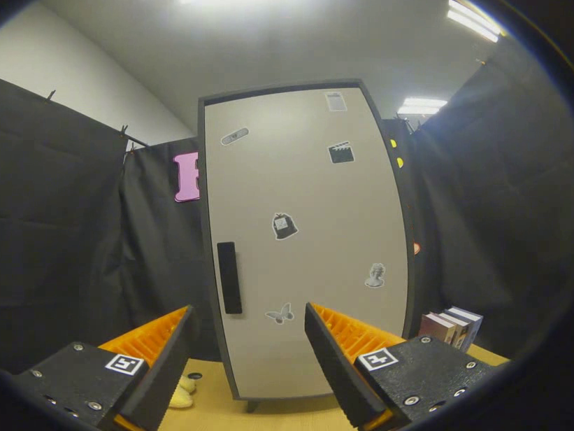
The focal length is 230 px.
Is the distance from the camera to the dark vertical handle near (x=229, y=277) smaller than the distance from the camera to pixel (x=178, y=179)? Reply YES or NO.

YES

Checking: how far is the cabinet door near (x=306, y=243) from my camera right now?

Estimated at 36.8 cm.

I'd like the distance from the camera to pixel (x=326, y=296).

35.8 cm or so.

Tell me how far into the scene pixel (x=381, y=138) sits, measured from the camera.

About 38.0 cm.

Let me know the depth of pixel (x=377, y=201).

Looks like 37.2 cm.

Pixel (x=326, y=296) is how far from pixel (x=377, y=201)?

Somewhere around 19.9 cm.

How far is pixel (x=224, y=113) from me, looking through this camera?

Close to 39.6 cm.

